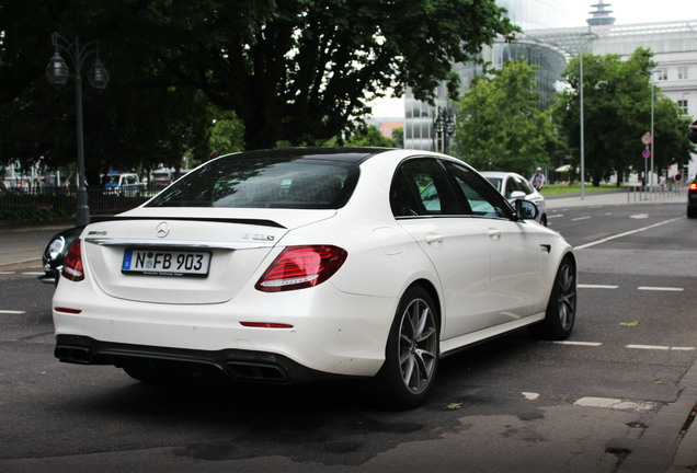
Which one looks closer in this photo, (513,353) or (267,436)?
(267,436)

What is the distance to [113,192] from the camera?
92.0ft

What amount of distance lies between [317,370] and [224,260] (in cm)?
74

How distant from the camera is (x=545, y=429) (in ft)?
16.1

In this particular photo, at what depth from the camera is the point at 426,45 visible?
29016 mm

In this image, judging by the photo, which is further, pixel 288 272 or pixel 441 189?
pixel 441 189

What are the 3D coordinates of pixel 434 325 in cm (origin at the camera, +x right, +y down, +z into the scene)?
(51, 53, 555)

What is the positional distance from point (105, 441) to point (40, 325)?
14.8 feet

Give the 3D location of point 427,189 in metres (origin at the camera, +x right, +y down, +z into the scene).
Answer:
(0.52, -0.30, 6.06)

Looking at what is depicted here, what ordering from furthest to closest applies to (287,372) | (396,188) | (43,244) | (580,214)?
1. (580,214)
2. (43,244)
3. (396,188)
4. (287,372)

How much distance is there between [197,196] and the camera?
215 inches

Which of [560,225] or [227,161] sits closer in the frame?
[227,161]

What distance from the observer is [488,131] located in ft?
256

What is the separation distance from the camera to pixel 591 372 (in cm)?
647

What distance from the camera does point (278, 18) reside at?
2486cm

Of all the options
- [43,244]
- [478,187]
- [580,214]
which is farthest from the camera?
[580,214]

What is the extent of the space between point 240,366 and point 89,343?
0.94 metres

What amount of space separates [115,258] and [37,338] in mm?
3338

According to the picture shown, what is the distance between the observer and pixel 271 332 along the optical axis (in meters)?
4.57

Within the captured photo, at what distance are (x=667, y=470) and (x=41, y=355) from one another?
488 cm

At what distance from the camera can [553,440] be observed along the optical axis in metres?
4.68

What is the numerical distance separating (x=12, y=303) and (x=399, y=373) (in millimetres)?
6822

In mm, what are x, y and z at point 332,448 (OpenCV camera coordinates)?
(-78, 1041, 4555)
